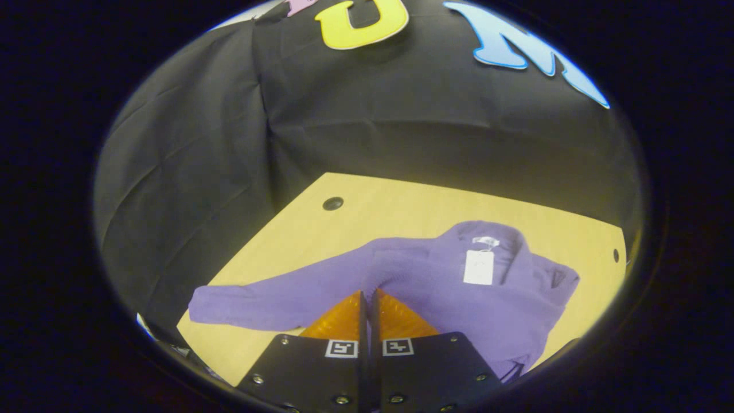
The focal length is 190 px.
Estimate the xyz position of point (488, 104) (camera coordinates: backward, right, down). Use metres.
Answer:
(-0.259, 0.250, -0.253)

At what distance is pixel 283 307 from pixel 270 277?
8.6 centimetres

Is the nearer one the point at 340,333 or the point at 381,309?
the point at 340,333

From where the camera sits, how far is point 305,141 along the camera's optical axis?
1.997ft

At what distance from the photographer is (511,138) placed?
0.928 feet

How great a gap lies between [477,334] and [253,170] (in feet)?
3.524

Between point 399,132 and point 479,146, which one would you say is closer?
point 479,146

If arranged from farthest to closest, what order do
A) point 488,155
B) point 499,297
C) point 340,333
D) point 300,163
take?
1. point 300,163
2. point 488,155
3. point 499,297
4. point 340,333

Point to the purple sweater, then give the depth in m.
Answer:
[436, 281], 0.238 m

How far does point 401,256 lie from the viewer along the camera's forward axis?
11.12 inches

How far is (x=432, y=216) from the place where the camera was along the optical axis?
377mm

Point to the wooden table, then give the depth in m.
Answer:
(401, 201), 0.440 m

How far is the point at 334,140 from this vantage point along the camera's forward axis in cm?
54.4

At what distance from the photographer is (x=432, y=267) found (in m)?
0.258

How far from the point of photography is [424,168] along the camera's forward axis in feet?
1.514

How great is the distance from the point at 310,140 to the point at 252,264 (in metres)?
0.496

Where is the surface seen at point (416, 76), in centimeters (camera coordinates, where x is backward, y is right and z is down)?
(-29.8, 10.9, -34.5)

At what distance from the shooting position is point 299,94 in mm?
477

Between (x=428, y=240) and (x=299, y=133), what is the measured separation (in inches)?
24.00
